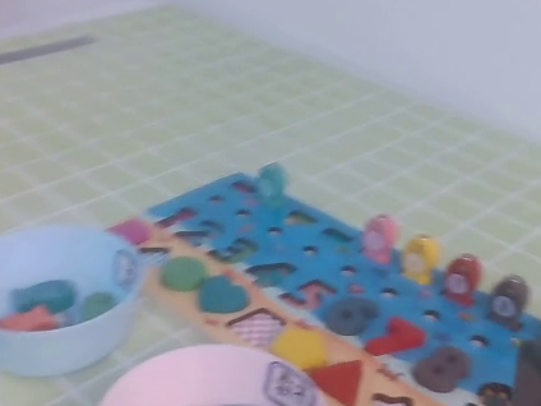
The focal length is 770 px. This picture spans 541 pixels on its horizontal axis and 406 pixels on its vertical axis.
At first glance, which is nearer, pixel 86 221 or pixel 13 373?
pixel 13 373

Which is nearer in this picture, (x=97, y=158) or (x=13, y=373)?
(x=13, y=373)

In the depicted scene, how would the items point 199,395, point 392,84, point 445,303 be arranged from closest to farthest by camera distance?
point 199,395 → point 445,303 → point 392,84

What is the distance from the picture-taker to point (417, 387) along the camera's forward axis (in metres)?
0.49

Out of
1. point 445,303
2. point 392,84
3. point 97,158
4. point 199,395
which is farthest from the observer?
point 392,84

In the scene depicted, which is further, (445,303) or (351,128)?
(351,128)

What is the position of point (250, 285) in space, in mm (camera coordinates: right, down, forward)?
(-15, 63, 582)

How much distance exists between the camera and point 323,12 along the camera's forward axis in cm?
102.4

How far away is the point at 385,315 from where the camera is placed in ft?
1.81

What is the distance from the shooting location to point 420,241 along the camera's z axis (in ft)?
1.94

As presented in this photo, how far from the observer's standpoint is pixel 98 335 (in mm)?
488

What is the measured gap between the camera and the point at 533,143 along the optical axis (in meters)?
0.85

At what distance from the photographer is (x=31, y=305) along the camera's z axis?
536 mm

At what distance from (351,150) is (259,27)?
0.38 m

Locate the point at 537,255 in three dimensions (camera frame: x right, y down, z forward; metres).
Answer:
(0.222, 0.044, 0.642)

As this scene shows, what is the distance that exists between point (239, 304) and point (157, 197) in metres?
0.18

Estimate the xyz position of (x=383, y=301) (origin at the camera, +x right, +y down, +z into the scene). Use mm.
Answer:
(84, 74, 569)

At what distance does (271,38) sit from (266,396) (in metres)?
0.74

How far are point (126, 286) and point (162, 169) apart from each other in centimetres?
22.6

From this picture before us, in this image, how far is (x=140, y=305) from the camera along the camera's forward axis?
1.827ft

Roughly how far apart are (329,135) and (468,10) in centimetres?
20.9

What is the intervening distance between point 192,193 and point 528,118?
1.281 feet

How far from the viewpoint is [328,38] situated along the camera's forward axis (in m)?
1.03
